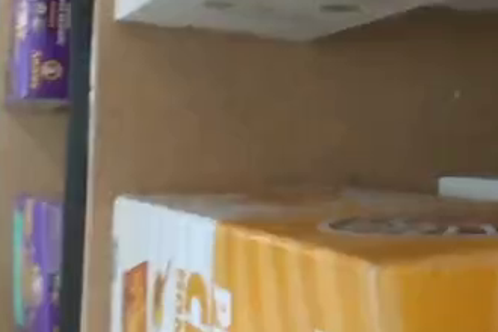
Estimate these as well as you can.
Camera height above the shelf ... 32.2 cm.
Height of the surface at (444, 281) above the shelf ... 21.4 cm.
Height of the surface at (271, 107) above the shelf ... 0.0 cm.
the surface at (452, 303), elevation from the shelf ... 21.4 cm.
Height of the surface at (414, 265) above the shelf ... 21.2 cm.
